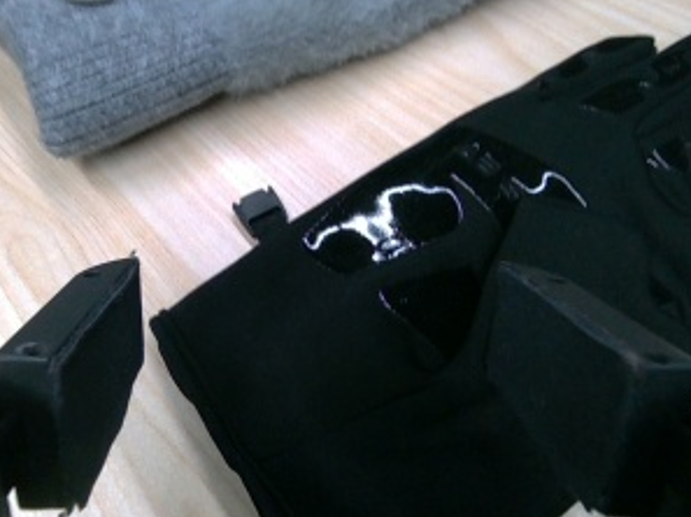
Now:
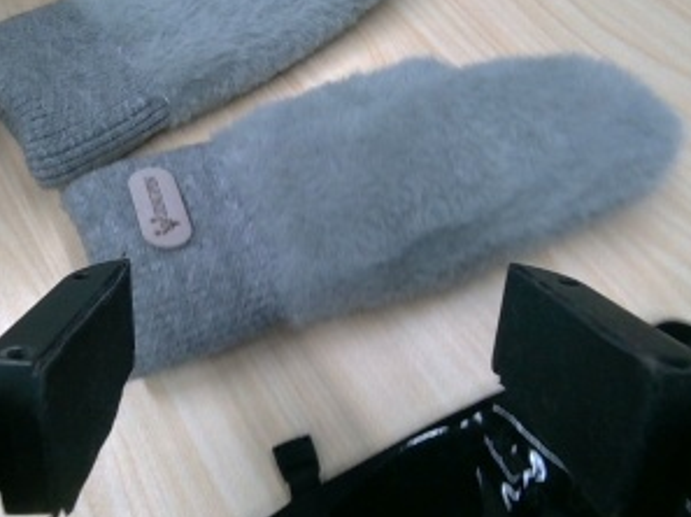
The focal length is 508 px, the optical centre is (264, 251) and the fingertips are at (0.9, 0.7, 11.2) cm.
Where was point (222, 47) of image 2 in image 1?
out of view
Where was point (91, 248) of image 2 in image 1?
[6, 18]
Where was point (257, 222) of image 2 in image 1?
out of view
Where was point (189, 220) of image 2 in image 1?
out of view
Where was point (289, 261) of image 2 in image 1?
[221, 7]
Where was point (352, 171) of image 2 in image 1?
out of view
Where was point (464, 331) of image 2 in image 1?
[417, 90]
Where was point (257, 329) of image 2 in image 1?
[196, 80]
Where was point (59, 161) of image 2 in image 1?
out of view
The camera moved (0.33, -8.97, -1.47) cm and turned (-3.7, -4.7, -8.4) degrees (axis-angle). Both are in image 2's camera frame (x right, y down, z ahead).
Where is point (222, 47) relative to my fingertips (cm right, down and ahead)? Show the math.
Match in image 1: out of view, so can't triangulate
Depth by eye ~ 21.9 cm
Right of the camera = (x - centre x) * depth / focal length = (222 - 264) * 21.9 / 508 = -1.8 cm
Down from the camera = (y - centre y) * depth / focal length = (47 - 251) * 21.9 / 508 = -8.8 cm
Offset = (right, down, depth) - fingertips = (-1.8, -8.8, 21.9) - (0.9, 0.7, 11.2) = (-2.7, -9.5, 10.7) cm
If I closed now, would that point be between the fingertips? no
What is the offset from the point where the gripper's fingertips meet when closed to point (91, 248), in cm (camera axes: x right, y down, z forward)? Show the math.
Match in image 1: (6, 18)
Lens distortion: small
With the camera's turn undone = (6, 18) rotated by (3.7, 4.7, 8.4) degrees = (87, -46)
Parallax in y = -46 - 248 = -294 px
Pixels from centre = -46 - 251 = -297 px
Depth = (focal length * move down - pixels from centre * move ahead) / parallax = (508 * (-8.97) - (-297) * (-1.47)) / (-294) = (-4556.76 - 436.59) / (-294) = -4993.35 / (-294) = 17.0 cm
Right of the camera = (x - centre x) * depth / focal length = (91 - 264) * 17.0 / 508 = -5.8 cm
Down from the camera = (y - centre y) * depth / focal length = (248 - 251) * 17.0 / 508 = -0.1 cm
Offset = (right, down, depth) - fingertips = (-5.8, -0.1, 17.0) - (0.9, 0.7, 11.2) = (-6.7, -0.8, 5.8) cm
If I closed now, would that point be between the fingertips? no
